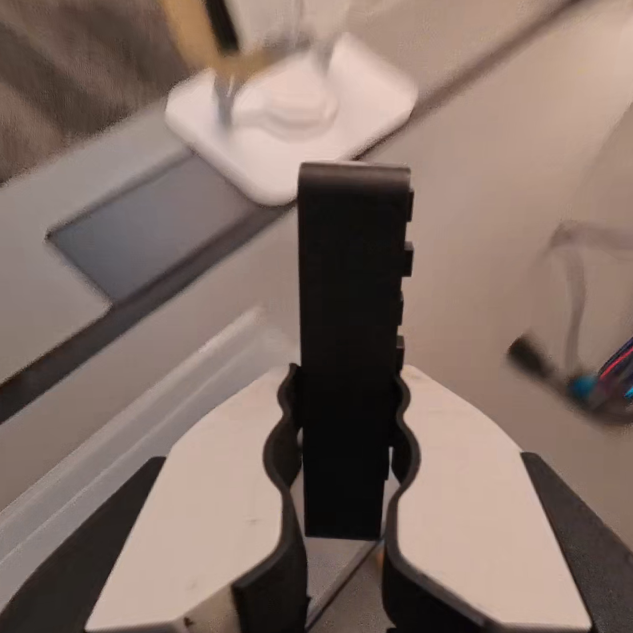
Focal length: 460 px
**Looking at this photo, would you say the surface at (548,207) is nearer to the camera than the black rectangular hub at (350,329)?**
no

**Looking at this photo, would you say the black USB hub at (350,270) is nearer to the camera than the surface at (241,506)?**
no

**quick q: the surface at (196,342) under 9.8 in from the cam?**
no

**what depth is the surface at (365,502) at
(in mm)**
124 mm

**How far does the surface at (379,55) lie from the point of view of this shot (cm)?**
59.1 cm

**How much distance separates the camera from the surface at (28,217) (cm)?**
43.3 cm

